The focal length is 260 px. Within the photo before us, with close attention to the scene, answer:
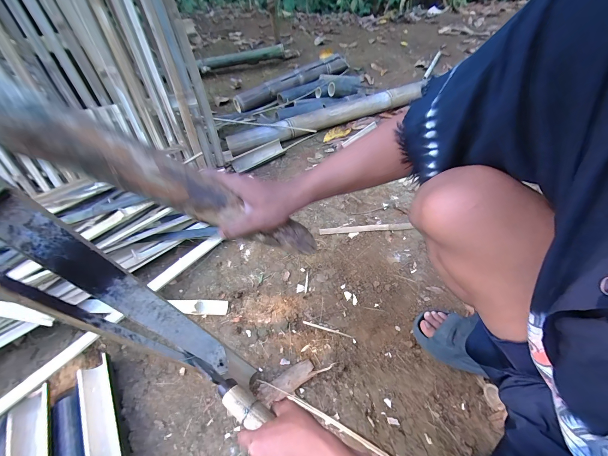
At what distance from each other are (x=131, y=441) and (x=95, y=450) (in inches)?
2.30

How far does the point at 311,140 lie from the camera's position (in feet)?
3.958

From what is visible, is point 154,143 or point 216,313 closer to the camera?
point 216,313

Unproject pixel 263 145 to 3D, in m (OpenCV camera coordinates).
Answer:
(-0.180, -0.365, 1.142)

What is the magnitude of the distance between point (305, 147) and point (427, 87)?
34.32 inches

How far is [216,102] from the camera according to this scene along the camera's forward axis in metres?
1.548

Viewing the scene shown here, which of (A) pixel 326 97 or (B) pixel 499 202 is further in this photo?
(A) pixel 326 97

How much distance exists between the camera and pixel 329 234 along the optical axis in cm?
81.3

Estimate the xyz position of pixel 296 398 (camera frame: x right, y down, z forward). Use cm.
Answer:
(-1.5, 36.5, 55.7)

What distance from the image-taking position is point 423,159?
356 mm

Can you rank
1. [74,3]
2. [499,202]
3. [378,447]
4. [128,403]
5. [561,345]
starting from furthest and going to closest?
[74,3] → [128,403] → [378,447] → [499,202] → [561,345]

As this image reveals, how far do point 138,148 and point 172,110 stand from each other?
2.325 feet

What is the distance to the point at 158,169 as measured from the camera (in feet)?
0.932

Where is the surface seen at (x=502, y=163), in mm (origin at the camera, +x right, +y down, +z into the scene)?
(218, -70, 285)

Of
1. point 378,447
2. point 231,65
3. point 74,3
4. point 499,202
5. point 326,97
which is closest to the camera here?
point 499,202

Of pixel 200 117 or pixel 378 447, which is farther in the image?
pixel 200 117

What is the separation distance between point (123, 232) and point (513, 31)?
2.893ft

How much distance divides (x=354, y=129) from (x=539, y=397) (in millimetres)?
1136

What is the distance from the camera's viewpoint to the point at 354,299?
0.684 meters

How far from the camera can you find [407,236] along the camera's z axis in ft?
2.636

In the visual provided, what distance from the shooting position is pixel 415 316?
65.5 centimetres

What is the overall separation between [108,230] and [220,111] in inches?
37.81

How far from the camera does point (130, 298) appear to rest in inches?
12.98
